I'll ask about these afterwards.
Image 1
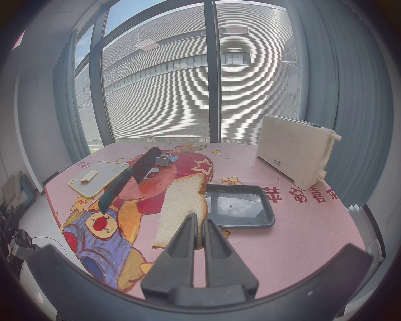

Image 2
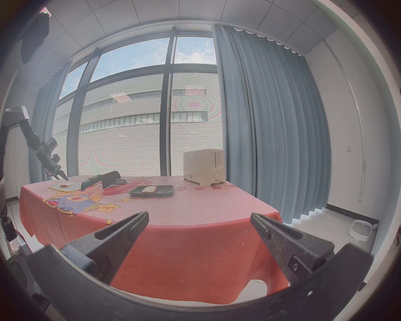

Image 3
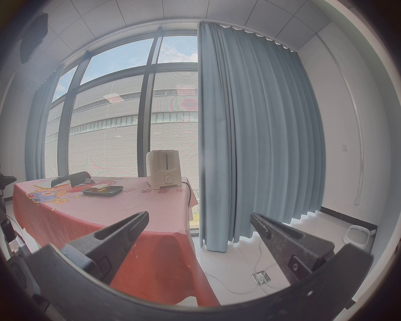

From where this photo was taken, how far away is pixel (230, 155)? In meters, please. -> 0.874 m
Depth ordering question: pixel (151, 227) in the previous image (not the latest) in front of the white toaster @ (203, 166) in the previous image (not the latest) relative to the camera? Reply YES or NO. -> YES
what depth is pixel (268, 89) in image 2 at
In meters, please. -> 0.936 m
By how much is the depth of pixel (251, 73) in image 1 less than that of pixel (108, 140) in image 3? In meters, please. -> 0.447 m
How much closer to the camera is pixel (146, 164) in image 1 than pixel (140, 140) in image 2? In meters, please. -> 0.763 m
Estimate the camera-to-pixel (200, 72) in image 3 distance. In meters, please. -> 0.852 m
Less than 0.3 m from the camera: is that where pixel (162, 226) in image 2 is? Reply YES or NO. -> YES
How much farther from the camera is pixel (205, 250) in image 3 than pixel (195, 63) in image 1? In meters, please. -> 0.230 m
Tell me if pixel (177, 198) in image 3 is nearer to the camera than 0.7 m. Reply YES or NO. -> YES
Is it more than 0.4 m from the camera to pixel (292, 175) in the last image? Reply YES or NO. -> YES
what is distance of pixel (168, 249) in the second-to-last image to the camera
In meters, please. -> 0.167 m
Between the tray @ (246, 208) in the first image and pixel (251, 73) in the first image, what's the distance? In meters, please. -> 0.837 m
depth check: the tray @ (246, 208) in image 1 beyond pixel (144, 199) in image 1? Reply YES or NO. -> NO
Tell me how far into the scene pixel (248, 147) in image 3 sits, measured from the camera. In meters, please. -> 0.927 m
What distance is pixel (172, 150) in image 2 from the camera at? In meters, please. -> 1.089 m
